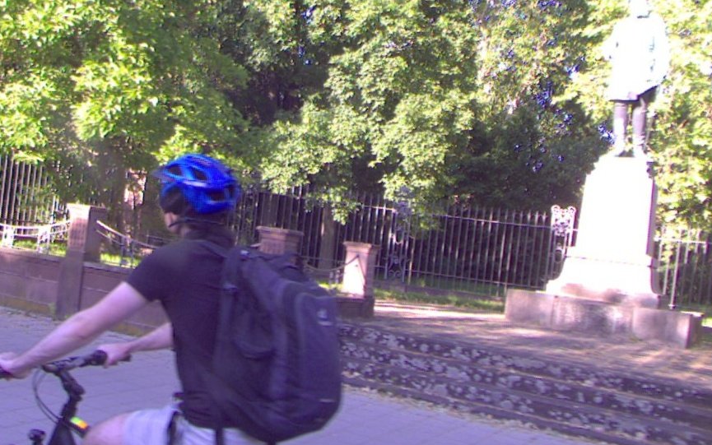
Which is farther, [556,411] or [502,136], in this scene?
[502,136]

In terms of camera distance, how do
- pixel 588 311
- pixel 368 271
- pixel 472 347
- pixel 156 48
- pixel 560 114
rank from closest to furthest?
pixel 472 347 → pixel 156 48 → pixel 368 271 → pixel 588 311 → pixel 560 114

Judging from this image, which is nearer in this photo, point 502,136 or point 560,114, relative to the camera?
point 502,136

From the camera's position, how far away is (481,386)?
335 inches

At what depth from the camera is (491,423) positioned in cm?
757

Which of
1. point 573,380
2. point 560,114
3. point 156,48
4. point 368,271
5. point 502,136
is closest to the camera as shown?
point 573,380

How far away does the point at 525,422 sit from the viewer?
759 centimetres

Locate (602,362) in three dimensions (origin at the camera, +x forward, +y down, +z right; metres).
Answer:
(9.56, 1.54, 2.77)

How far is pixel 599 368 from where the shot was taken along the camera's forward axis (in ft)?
29.1

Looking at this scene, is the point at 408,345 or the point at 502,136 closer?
the point at 408,345

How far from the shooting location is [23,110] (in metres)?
10.1

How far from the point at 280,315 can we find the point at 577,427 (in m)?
6.23

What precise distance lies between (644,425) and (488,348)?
2267 millimetres

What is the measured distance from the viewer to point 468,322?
41.0 feet

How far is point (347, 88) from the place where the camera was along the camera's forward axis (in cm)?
2385

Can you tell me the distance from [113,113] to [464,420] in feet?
18.2

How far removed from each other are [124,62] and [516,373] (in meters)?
6.00

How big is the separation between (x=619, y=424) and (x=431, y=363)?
199 centimetres

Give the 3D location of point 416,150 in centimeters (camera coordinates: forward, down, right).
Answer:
(2306, -192, 163)

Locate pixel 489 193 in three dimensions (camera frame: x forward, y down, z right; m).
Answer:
(60.67, -1.96, 9.53)

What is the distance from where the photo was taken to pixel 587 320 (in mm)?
12972

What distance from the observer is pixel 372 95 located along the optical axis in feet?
77.9

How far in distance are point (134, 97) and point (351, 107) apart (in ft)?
50.5
